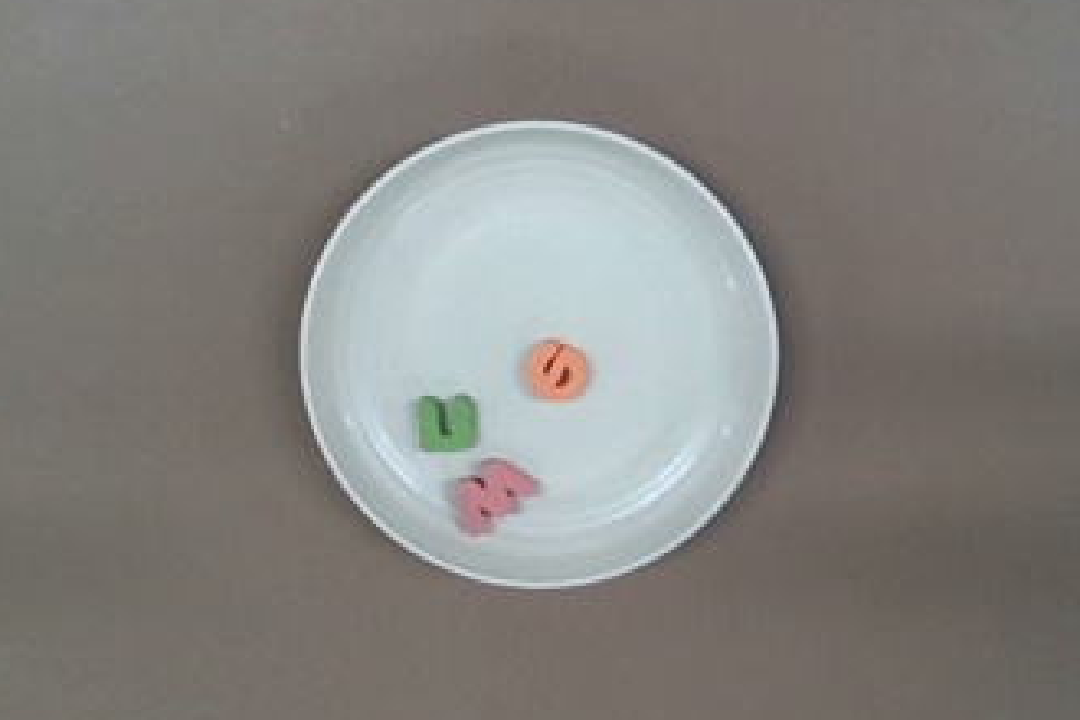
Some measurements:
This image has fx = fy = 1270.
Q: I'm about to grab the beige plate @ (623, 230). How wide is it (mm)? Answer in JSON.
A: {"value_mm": 200}
